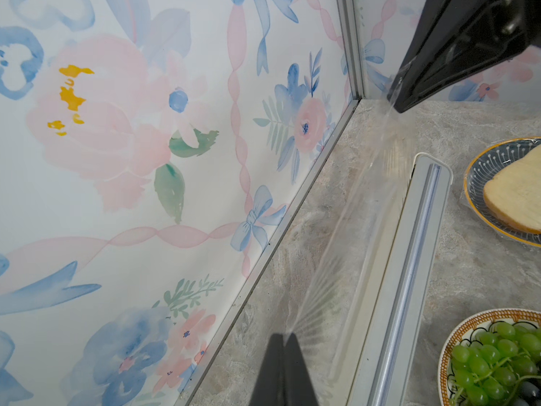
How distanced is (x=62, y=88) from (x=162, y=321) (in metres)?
0.332

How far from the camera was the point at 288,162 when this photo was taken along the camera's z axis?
0.578m

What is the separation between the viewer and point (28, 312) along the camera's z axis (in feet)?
0.924

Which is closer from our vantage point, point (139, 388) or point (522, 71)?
point (139, 388)

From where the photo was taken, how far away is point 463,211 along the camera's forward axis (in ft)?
1.392

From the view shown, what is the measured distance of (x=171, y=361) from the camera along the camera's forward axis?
441 millimetres

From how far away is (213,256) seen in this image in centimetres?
46.6

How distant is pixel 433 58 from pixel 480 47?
0.035 meters

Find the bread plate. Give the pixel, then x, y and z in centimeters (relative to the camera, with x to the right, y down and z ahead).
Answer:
(481, 165), at (38.9, -6.5, 42.3)

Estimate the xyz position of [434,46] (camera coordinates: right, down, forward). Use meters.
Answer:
(0.097, -0.086, 0.138)

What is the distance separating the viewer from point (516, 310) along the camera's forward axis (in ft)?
0.969

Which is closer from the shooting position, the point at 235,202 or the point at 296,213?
the point at 235,202

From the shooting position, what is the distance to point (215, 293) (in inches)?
19.16

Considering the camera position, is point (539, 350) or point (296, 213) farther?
point (296, 213)

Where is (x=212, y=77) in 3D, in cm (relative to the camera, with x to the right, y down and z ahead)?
(-9.1, -18.4, 38.6)

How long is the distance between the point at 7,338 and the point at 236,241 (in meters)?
0.319

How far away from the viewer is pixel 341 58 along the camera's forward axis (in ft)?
2.138

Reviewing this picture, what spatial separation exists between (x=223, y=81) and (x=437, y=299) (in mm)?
477

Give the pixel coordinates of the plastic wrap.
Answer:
(346,240)
